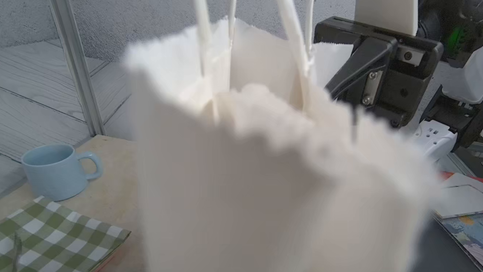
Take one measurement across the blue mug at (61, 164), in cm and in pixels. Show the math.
True size ≈ 11.4 cm
Edge pixels: (54, 144), (73, 195)
Size in the image = √((73 − 54)² + (195 − 144)²) = 54 px
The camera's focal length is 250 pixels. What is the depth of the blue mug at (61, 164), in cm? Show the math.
Distance = focal length × true size ÷ size in the image = 250 × 11.4 ÷ 54 = 52.8 cm
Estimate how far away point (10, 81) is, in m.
0.543
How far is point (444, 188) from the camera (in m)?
0.683
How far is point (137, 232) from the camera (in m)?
0.481
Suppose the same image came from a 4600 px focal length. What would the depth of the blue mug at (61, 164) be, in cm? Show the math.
Distance = focal length × true size ÷ size in the image = 4600 × 11.4 ÷ 54 = 971.1 cm
